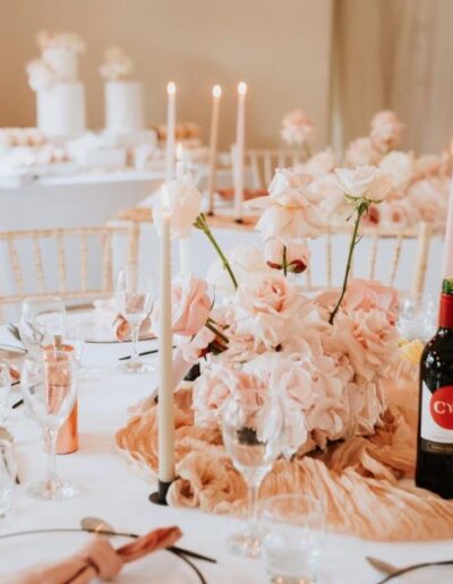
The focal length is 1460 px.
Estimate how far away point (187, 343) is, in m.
2.137
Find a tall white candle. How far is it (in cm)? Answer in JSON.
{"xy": [164, 359], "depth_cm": 194.6}
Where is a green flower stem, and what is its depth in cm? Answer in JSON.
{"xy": [351, 248], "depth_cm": 213.8}
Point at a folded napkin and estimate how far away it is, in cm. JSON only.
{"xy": [96, 559], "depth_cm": 181.9}
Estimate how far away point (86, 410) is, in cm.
238.1
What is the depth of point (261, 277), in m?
2.094
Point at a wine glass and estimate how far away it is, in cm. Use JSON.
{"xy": [251, 452], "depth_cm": 191.6}
